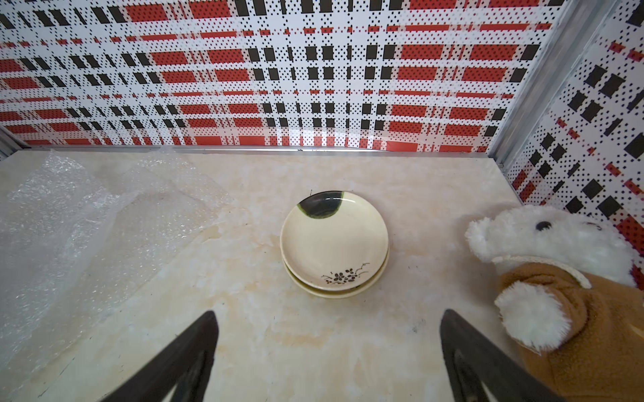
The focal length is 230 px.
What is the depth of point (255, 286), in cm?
31.0
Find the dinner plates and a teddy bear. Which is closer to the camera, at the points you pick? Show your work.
Dinner plates: at (333, 243), depth ~ 33.9 cm
Teddy bear: at (557, 250), depth ~ 22.4 cm
Comparison: 22.4 < 33.9
Closer: teddy bear
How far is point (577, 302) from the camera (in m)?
0.190
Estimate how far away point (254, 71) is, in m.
0.450
